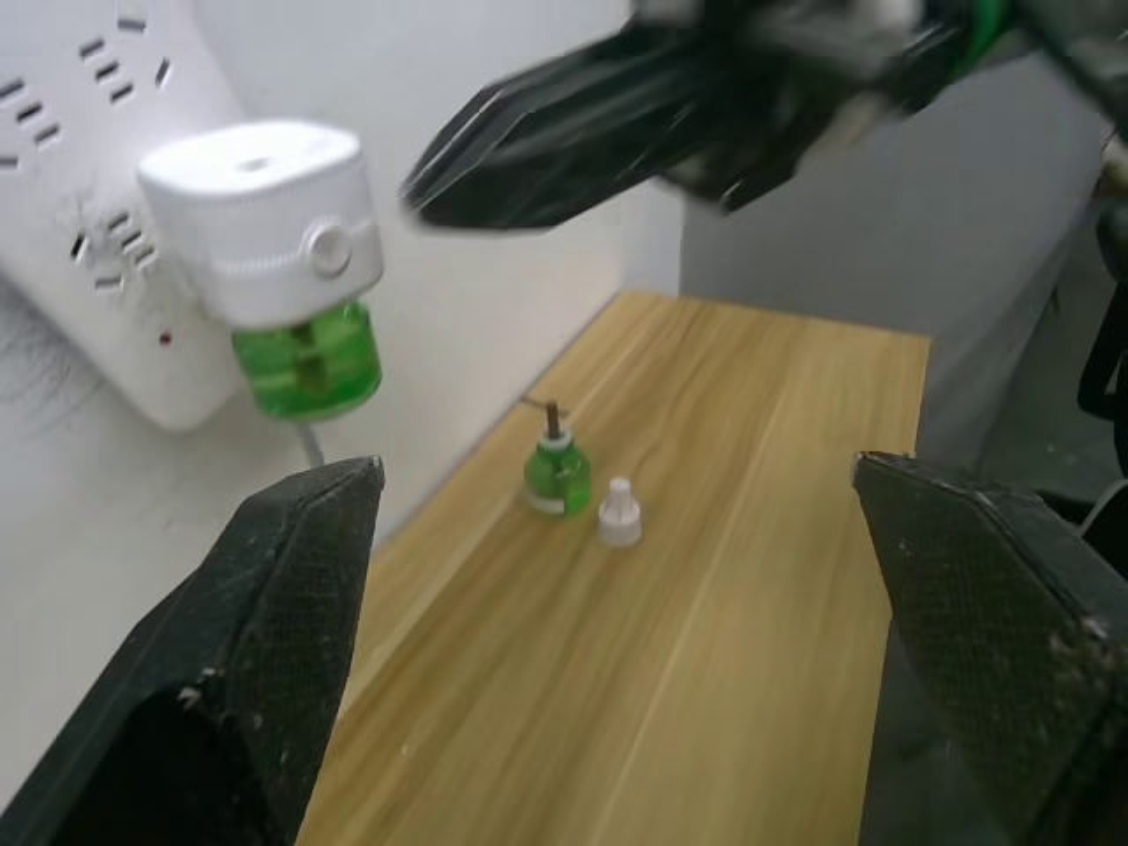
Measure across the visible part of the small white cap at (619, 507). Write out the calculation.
True span ≈ 4.2 cm
Edge pixels: (619, 476), (619, 545)
Apparent span = 545 − 476 = 69 px
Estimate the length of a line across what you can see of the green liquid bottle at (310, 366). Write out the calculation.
True span ≈ 4.1 cm
Edge pixels: (249, 383), (376, 350)
Apparent span = √((376 − 249)² + (383 − 350)²) = 131 px
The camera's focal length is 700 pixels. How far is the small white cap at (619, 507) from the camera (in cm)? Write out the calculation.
Distance = focal length × true span ÷ apparent span = 700 × 4.2 ÷ 69 = 42.6 cm
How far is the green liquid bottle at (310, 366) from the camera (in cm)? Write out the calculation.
Distance = focal length × true span ÷ apparent span = 700 × 4.1 ÷ 131 = 21.9 cm
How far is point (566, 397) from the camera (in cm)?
55.6
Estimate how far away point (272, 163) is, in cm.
18.9
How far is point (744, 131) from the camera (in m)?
0.16
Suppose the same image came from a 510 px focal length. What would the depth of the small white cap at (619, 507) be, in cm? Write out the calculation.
Distance = focal length × true span ÷ apparent span = 510 × 4.2 ÷ 69 = 31.0 cm
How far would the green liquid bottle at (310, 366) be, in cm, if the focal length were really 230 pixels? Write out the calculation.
Distance = focal length × true span ÷ apparent span = 230 × 4.1 ÷ 131 = 7.2 cm
